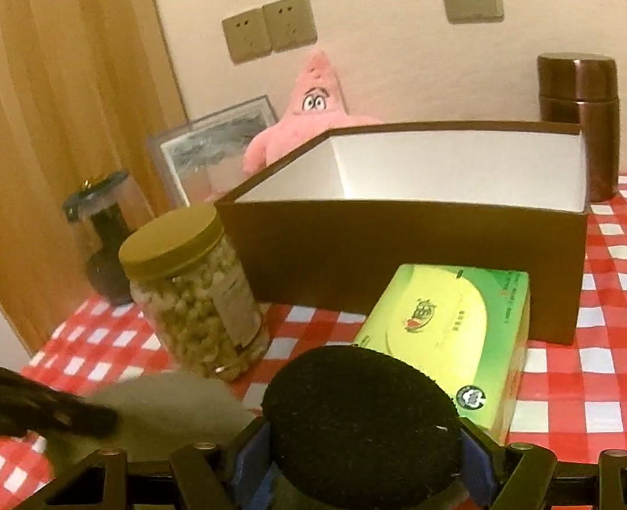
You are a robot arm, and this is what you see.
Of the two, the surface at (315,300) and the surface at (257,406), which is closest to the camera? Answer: the surface at (257,406)
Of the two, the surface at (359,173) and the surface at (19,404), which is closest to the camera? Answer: the surface at (19,404)
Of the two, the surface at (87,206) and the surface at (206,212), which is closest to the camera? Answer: the surface at (206,212)
